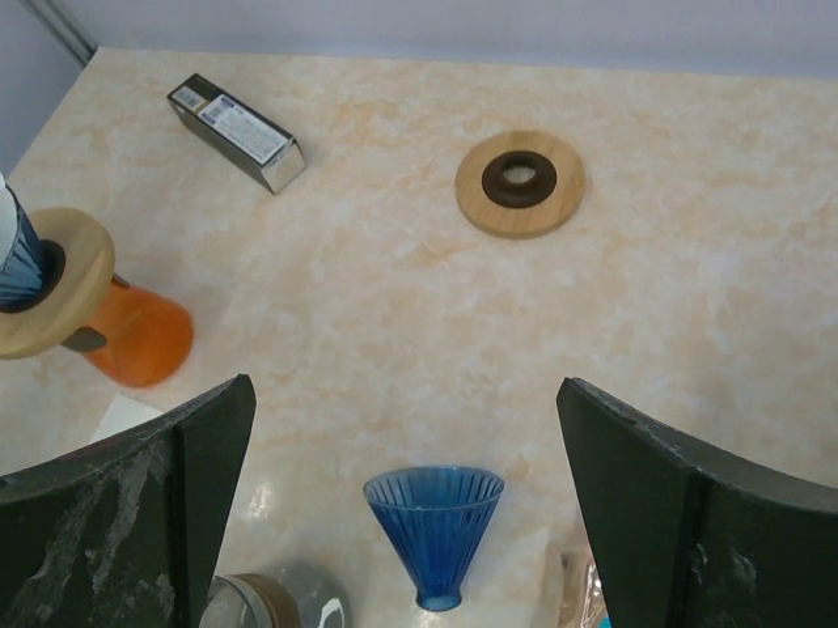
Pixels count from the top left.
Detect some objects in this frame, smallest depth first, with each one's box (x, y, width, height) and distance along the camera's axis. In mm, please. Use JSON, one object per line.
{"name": "clear plastic bottle", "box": [558, 513, 52, 115], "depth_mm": 307}
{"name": "blue glass cone", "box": [364, 466, 140, 145], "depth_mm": 311}
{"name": "blue glass cone", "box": [0, 188, 43, 118], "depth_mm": 328}
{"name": "round wooden coaster", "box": [0, 208, 115, 152], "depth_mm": 365}
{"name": "orange cup", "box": [76, 276, 118, 111], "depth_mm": 431}
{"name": "round wooden coaster", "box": [456, 131, 129, 108], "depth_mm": 469}
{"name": "black rectangular box", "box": [168, 73, 137, 121], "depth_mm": 513}

